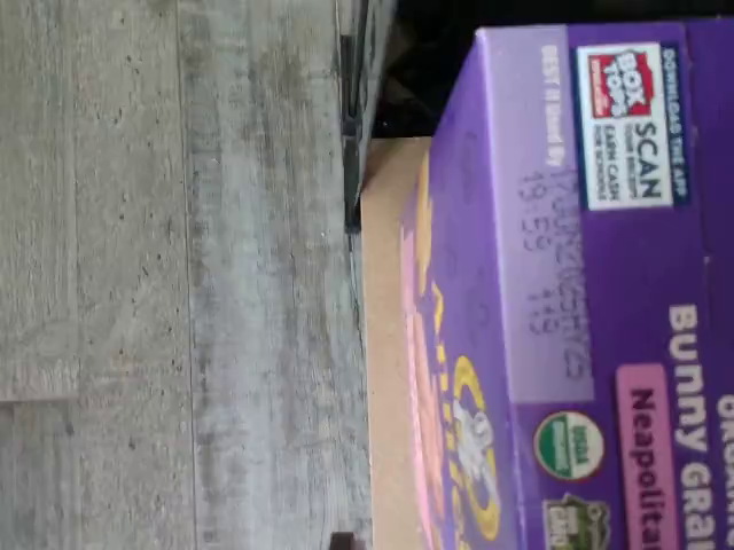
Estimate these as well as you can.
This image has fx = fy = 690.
Find the depth of the spot at 106,172. Reply in plain English.
Answer: I'd estimate 36.9 centimetres.
Which is nearer in depth, the spot at 384,518 or the spot at 305,418? Reply in plain English.
Answer: I'd say the spot at 384,518.
Tell me the distance from the camera to the spot at 47,332. Reply in plain English.
Answer: That's 36.0 centimetres.
Determine the distance from the spot at 149,440 to the spot at 106,172. Reply in plain English.
Answer: 14.3 centimetres
